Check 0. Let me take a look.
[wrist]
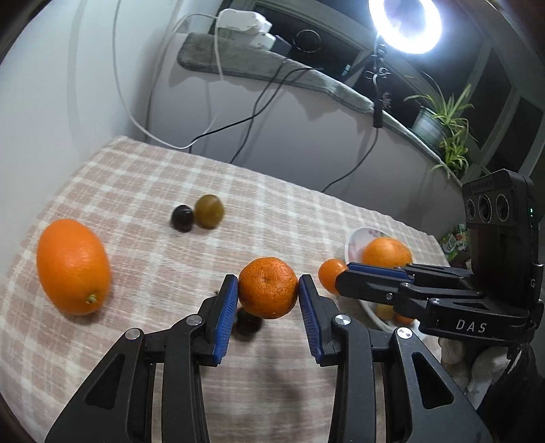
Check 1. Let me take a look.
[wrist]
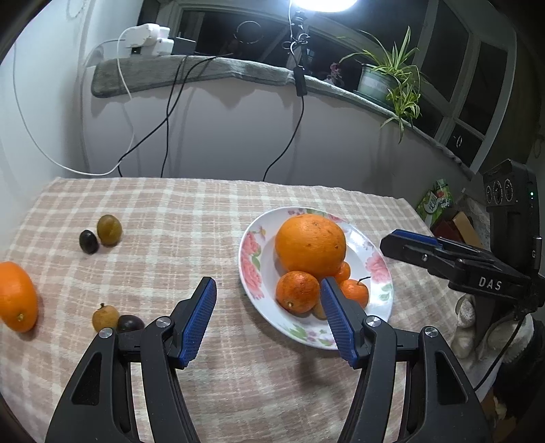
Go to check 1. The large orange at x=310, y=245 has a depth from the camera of 188 mm.
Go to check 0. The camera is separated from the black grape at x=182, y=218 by 198 mm.
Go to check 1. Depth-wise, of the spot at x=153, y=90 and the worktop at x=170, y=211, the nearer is the worktop at x=170, y=211.
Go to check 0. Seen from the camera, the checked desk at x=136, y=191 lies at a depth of 214 mm.
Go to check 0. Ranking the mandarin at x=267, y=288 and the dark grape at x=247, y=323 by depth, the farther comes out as the dark grape.
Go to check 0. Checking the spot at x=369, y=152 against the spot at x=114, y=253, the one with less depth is the spot at x=114, y=253.
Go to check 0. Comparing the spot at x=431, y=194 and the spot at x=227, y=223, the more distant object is the spot at x=431, y=194.
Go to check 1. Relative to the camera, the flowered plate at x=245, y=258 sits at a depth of 195 mm.
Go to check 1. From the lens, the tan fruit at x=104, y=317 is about 121 mm away.
